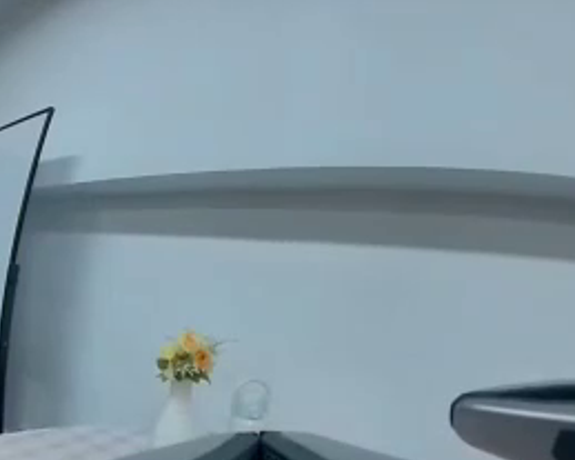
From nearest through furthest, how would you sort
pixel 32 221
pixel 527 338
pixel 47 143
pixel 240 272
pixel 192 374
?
pixel 192 374
pixel 527 338
pixel 240 272
pixel 47 143
pixel 32 221

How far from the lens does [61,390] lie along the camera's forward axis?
1065 mm

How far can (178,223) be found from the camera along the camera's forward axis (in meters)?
1.081

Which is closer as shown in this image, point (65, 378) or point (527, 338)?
point (527, 338)

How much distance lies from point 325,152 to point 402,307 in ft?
1.419

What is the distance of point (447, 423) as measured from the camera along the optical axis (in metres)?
0.708

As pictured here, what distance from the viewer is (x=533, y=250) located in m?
0.756

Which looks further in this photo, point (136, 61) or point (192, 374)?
point (136, 61)

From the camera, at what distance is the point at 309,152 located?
839mm

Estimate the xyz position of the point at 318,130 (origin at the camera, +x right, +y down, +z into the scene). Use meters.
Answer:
(0.081, -0.255, 0.848)

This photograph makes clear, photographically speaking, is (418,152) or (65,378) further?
(65,378)

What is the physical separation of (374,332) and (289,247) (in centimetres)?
32.4

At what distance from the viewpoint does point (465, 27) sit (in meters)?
0.799

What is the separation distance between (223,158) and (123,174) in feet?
1.225

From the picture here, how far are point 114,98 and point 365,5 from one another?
925 mm

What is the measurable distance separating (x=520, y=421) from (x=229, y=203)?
966 millimetres

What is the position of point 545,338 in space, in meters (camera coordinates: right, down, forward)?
(0.630, 0.248, 0.694)

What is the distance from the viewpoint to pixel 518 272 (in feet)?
2.476

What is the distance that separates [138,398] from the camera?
0.960m

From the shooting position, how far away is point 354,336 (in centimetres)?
83.1

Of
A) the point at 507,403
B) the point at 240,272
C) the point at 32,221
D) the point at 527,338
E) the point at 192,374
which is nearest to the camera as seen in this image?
the point at 507,403

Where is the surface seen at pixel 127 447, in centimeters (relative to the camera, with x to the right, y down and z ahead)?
(-36.5, 50.6, 63.1)

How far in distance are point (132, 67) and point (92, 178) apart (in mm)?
467
